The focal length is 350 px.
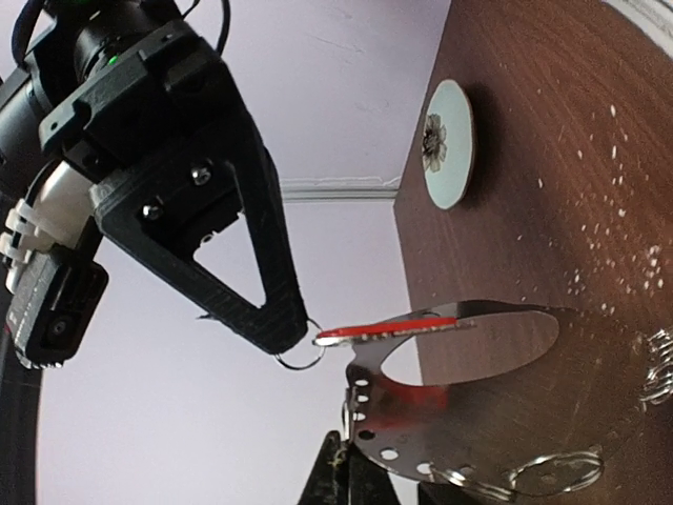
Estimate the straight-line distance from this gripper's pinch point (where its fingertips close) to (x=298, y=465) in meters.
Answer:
0.653

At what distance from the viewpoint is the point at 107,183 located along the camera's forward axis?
0.103 meters

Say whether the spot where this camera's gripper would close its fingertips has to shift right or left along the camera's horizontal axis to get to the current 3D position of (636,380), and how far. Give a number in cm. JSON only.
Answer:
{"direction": "right", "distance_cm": 19.5}

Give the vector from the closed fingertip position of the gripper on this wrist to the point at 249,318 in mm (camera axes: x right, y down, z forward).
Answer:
(-32, -35, 15)

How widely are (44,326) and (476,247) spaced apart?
1.545 ft

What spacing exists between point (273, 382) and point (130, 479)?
410 millimetres

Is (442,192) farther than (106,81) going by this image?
Yes

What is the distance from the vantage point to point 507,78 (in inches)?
13.52

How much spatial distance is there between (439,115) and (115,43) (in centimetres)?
51.2

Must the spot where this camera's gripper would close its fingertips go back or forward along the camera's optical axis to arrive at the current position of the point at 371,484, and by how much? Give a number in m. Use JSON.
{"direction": "back", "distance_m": 0.029}

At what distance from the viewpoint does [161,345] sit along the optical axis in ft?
2.395

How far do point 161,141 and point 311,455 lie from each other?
2.264 ft

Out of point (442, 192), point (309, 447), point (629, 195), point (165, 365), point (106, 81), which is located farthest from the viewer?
point (165, 365)

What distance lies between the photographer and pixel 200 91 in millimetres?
93

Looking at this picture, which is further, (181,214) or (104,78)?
(181,214)

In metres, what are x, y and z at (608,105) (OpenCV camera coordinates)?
(0.204, -0.123, 0.205)

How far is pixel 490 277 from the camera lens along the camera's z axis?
426 millimetres

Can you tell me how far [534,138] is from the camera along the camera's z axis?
12.28 inches

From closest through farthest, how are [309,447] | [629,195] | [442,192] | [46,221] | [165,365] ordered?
[46,221], [629,195], [442,192], [309,447], [165,365]

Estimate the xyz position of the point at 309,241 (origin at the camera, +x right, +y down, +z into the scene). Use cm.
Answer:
(-9.3, -5.5, 88.1)

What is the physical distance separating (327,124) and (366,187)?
23.4cm

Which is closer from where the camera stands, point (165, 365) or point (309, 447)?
point (309, 447)

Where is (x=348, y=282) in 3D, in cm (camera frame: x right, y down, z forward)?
(0.4, 4.4, 83.3)

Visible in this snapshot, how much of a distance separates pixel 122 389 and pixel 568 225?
0.881 meters

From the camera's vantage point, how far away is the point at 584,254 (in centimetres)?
25.4

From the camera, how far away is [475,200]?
0.461 metres

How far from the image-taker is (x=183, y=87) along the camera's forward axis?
88mm
